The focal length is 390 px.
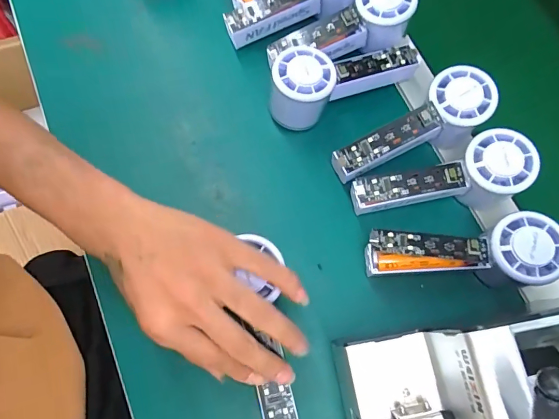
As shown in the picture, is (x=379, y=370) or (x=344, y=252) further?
(x=344, y=252)

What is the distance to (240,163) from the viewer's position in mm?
381

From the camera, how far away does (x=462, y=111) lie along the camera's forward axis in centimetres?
33.9

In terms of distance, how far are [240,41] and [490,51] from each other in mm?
1007

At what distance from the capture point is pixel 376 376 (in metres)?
0.258

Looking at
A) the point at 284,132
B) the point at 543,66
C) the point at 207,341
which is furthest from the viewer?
the point at 543,66

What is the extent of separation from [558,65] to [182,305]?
1241 mm

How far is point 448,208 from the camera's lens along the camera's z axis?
37.0cm

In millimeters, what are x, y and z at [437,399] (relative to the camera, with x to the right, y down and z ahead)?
(102, 123, 253)

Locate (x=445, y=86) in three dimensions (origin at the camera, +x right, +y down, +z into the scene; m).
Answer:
(0.147, -0.109, 0.346)

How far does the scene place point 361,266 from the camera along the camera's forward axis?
13.95 inches

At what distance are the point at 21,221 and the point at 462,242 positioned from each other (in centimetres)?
75.3

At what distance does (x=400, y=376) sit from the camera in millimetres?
258

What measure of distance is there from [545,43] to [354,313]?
1.109m

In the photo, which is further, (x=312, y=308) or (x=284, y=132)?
(x=284, y=132)

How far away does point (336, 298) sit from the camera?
347 mm

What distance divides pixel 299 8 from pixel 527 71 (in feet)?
3.303

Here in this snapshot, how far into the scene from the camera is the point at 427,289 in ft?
1.141

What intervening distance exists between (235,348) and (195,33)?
483 mm

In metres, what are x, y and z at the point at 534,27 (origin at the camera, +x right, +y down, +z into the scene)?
(0.690, -0.493, 1.056)

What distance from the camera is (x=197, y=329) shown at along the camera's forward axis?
255mm

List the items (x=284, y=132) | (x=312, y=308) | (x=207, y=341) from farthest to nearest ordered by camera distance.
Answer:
(x=284, y=132), (x=312, y=308), (x=207, y=341)

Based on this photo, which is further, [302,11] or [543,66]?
[543,66]
